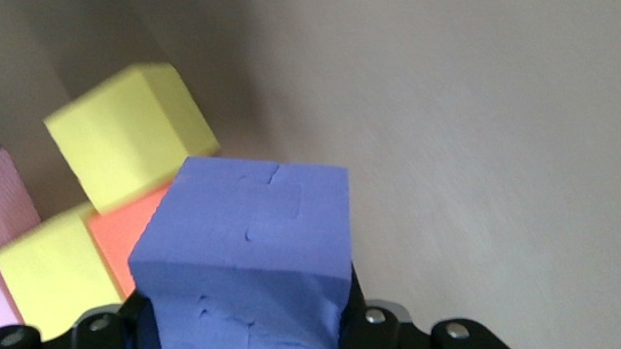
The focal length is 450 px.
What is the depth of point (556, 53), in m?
0.271
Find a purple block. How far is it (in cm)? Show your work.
Position in the image: (240, 260)
Edges: (132, 271), (350, 271)
Size in the image = 350 - 132 = 218 px
Physical size ≈ 6.0 cm
Distance = focal length * physical size / size in the image = 450 * 6.0 / 218 = 12.4 cm
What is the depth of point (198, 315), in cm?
12.5
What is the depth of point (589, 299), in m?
0.284
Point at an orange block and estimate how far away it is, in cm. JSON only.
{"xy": [115, 230], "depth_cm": 24.2}
